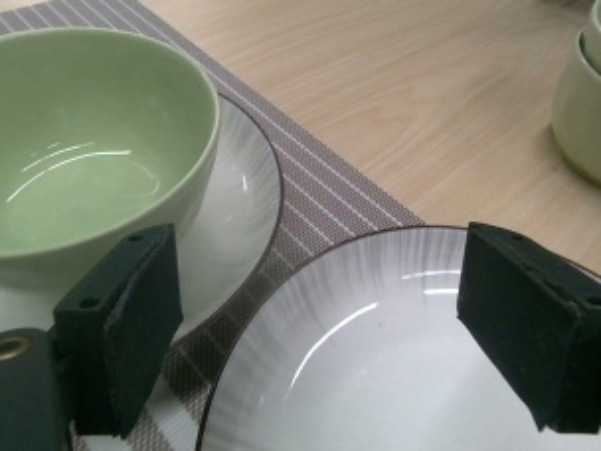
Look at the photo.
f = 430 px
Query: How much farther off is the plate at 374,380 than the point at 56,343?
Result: Behind the point at 56,343, at a greater camera distance, sits the plate at 374,380, by 4.1 inches.
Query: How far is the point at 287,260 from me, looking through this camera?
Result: The estimated depth of the point at 287,260 from the camera is 8.3 inches.
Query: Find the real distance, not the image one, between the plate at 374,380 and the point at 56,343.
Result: The real-world distance between the plate at 374,380 and the point at 56,343 is approximately 5.1 inches.
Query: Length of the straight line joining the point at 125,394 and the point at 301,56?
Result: The vector from the point at 125,394 to the point at 301,56 has a length of 12.1 inches.
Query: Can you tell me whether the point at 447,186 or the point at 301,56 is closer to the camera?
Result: Comparing the point at 447,186 and the point at 301,56, the smaller distance from the camera belongs to the point at 447,186.
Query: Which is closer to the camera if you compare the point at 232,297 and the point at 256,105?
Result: Comparing how far the point at 232,297 and the point at 256,105 are from the camera, the nearer is the point at 232,297.
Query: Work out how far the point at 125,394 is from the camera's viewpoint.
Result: Looking through the camera, the point at 125,394 is about 2.6 inches away.
